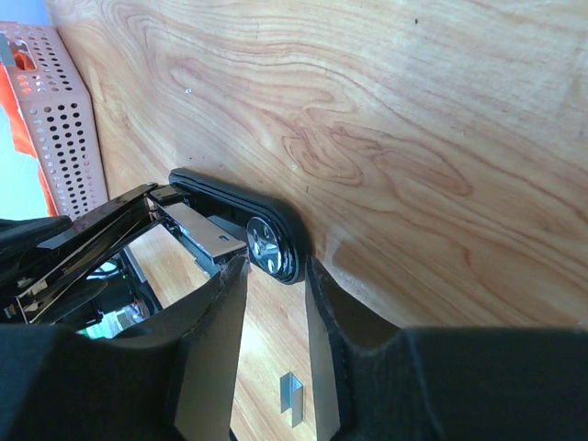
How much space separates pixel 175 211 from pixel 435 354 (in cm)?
19.6

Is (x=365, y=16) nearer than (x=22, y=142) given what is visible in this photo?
Yes

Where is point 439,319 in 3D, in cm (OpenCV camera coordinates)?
(4.7, 3.2, 11.2)

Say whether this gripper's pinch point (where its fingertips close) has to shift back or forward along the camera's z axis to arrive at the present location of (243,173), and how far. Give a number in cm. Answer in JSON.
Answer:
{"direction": "forward", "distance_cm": 4.1}

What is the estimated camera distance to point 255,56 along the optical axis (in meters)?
0.150

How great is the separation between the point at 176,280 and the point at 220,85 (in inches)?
10.43

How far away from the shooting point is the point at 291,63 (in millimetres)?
133

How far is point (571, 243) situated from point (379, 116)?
5.9 cm

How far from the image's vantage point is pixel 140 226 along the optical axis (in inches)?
8.89

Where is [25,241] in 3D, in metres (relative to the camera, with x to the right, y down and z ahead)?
(-0.114, 0.010, 0.152)

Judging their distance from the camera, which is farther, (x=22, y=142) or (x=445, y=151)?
(x=22, y=142)

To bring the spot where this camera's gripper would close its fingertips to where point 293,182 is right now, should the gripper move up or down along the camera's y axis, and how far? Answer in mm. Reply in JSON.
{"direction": "up", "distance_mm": 35}

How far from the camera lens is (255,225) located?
0.561 feet

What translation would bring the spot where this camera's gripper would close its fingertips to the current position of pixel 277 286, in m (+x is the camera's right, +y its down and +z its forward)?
(-0.002, 0.018, 0.048)

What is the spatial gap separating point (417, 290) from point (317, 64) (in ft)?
0.272

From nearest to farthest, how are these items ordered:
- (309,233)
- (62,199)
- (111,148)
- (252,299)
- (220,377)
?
1. (220,377)
2. (309,233)
3. (252,299)
4. (111,148)
5. (62,199)

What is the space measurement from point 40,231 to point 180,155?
12.2 centimetres

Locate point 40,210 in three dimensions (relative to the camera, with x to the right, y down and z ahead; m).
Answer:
(-0.553, -0.016, 0.781)

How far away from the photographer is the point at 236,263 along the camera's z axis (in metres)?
0.134

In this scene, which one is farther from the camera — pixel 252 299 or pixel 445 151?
pixel 252 299

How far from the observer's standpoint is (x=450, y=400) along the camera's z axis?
1.16 inches

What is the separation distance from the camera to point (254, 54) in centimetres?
15.0

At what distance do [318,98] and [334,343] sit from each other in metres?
0.090

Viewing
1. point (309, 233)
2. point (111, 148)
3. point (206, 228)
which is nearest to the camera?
point (309, 233)

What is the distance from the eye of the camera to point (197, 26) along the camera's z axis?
184 millimetres

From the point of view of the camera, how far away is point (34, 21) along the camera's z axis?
609mm

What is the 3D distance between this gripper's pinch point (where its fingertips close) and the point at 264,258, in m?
0.024
